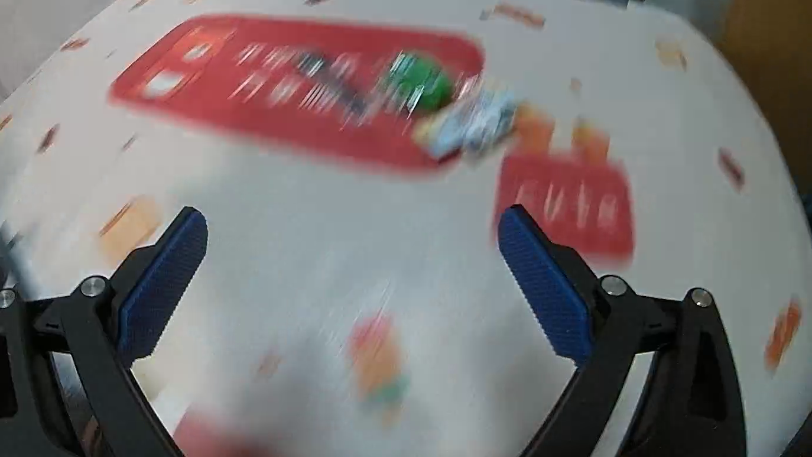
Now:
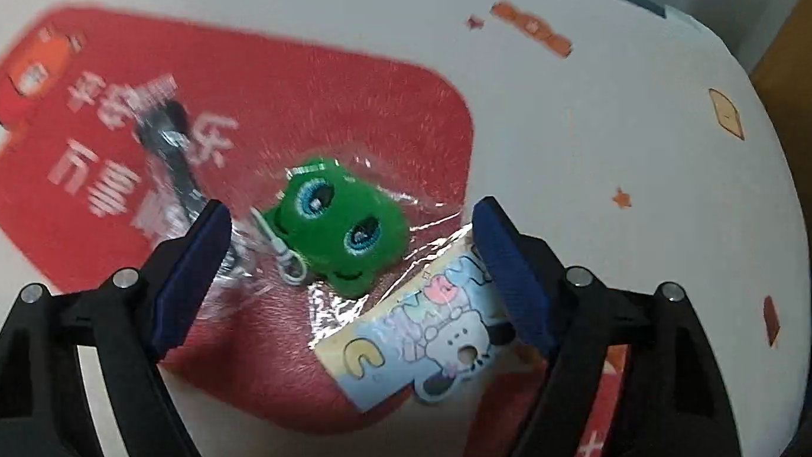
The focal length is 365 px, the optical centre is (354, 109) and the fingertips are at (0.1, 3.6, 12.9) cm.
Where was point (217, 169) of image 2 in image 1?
[349, 77]
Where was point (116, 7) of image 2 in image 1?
[257, 14]
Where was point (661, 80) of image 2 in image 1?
[614, 37]
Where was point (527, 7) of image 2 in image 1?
[517, 5]
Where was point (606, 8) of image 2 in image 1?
[579, 5]
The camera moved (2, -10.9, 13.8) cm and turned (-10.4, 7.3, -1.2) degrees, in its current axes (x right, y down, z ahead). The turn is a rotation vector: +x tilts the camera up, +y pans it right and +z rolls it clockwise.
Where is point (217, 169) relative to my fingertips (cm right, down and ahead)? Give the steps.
Same point in image 1: (349, 77)
Lens distortion: small
Corrected for the turn = (349, 77) rotated by (10.4, -7.3, 1.2) degrees = (302, 7)
Disparity in y = 7 - 169 = -162 px
Pixels from centre = 7 - 109 = -102 px
Depth = (focal length × move down - pixels from centre × move ahead) / disparity = (365 × (-10.9) - (-102) × 13.8) / (-162) = (-3978.5 - (-1407.6)) / (-162) = -2570.9 / (-162) = 15.9 cm
Right of the camera ≈ -6.4 cm
Down from the camera ≈ 2.8 cm
Offset = (right, down, depth) - fingertips = (-6.4, 2.8, 15.9) - (0.1, 3.6, 12.9) = (-6.5, -0.8, 3.0) cm
Would closing now pinch that exact spot? no
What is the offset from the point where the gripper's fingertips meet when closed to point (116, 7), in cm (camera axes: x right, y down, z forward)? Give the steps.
Same point in image 1: (257, 14)
Lens distortion: too large to triangulate
Depth by eye ≈ 23.5 cm
Right of the camera ≈ -18.8 cm
Down from the camera ≈ -8.1 cm
Offset = (right, down, depth) - fingertips = (-18.8, -8.1, 23.5) - (0.1, 3.6, 12.9) = (-18.9, -11.7, 10.6) cm
Would closing now pinch that exact spot? no
